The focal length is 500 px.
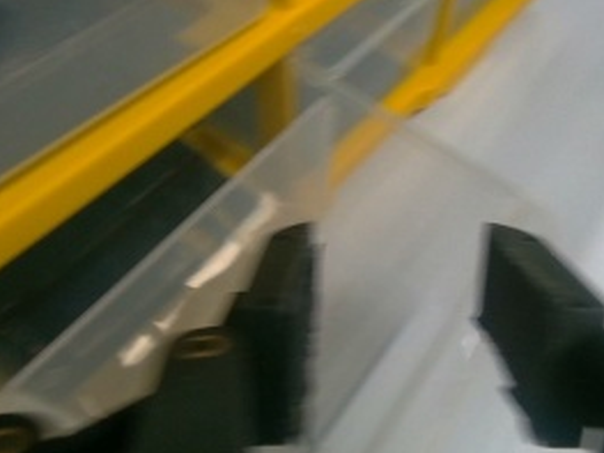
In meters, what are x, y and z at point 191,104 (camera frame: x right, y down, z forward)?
(-0.028, -0.031, 0.132)

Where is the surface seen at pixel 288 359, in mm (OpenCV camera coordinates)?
(-2, 21, 78)

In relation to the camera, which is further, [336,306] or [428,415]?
[336,306]

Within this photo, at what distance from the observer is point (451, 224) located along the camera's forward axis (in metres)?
0.247

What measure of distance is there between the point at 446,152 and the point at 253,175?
16.4 cm

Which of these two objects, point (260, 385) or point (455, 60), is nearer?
point (260, 385)

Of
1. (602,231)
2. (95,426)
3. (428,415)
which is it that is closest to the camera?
(95,426)

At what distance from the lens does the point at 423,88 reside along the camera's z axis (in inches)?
10.51

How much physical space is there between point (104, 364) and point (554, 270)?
10.7cm

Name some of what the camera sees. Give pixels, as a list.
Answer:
- clear drawer [217, 267]

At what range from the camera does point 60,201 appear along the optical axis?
116mm

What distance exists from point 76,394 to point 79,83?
72mm

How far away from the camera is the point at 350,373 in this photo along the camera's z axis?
0.207 m

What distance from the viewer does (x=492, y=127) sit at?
0.285m

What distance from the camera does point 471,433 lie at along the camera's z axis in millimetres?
193

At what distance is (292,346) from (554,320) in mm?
40

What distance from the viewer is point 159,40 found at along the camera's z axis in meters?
0.119

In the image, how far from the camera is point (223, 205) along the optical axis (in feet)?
0.450
